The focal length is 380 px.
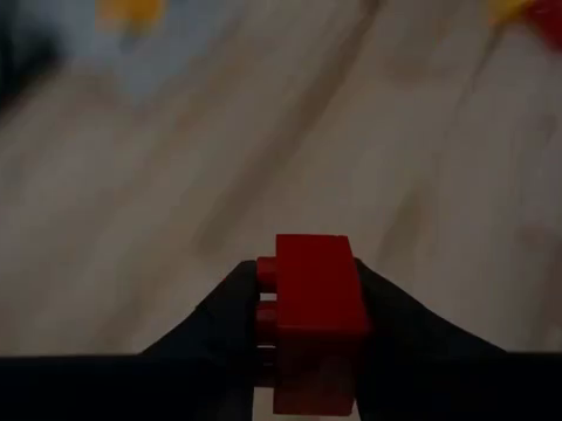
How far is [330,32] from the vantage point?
438 mm

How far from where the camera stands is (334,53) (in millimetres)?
423

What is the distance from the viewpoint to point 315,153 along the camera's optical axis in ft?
1.193

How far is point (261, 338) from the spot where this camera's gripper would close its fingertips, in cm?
3.0

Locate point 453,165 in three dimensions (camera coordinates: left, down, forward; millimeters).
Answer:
(-163, -42, 363)

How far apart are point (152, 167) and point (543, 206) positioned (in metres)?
0.359

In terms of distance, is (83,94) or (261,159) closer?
(261,159)

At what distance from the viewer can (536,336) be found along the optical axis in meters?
0.297

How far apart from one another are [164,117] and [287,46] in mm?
161

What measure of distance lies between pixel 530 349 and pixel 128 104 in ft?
1.372

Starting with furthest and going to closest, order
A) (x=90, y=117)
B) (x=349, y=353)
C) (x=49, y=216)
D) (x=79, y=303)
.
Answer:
(x=90, y=117), (x=49, y=216), (x=79, y=303), (x=349, y=353)

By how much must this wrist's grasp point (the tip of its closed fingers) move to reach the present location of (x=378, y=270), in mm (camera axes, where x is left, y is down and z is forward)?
(-75, 30, 206)

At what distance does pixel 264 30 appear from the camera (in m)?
0.435

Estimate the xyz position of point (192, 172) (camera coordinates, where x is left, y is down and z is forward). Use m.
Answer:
(0.083, -0.035, 0.351)

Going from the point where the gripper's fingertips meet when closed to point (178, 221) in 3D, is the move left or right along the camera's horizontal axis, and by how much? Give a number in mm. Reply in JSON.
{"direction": "left", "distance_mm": 96}

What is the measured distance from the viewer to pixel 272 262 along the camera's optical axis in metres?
0.096

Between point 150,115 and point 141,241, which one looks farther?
point 150,115

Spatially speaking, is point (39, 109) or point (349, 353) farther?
point (39, 109)

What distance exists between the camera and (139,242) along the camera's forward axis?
0.319m

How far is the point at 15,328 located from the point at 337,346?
1.014 feet

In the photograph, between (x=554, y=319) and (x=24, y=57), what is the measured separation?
21.57 inches

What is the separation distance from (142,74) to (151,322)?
9.97 inches

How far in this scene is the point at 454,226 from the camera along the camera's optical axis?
0.336m

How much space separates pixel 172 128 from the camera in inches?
14.66

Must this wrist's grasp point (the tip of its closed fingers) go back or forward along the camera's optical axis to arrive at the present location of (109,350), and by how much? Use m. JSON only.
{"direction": "forward", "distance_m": 0.171}

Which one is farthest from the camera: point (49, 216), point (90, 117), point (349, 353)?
point (90, 117)

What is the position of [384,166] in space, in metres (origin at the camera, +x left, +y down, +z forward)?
(-0.097, -0.041, 0.360)
